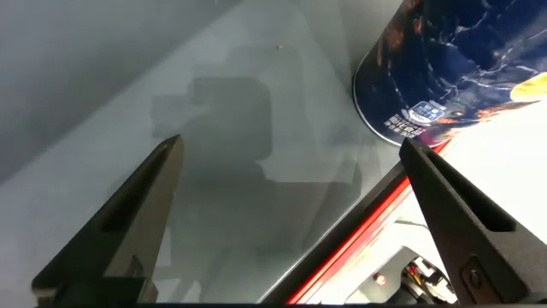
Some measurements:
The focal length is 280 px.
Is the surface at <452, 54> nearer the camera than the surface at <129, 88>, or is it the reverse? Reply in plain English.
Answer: Should be the surface at <452, 54>.
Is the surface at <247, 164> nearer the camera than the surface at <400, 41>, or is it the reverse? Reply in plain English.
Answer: Should be the surface at <400, 41>.
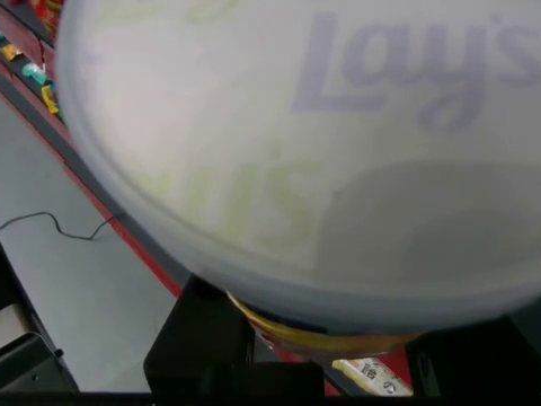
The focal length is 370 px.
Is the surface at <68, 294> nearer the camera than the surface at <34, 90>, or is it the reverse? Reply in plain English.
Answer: Should be the surface at <34, 90>.
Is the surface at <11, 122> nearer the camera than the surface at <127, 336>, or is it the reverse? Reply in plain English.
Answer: Should be the surface at <127, 336>.
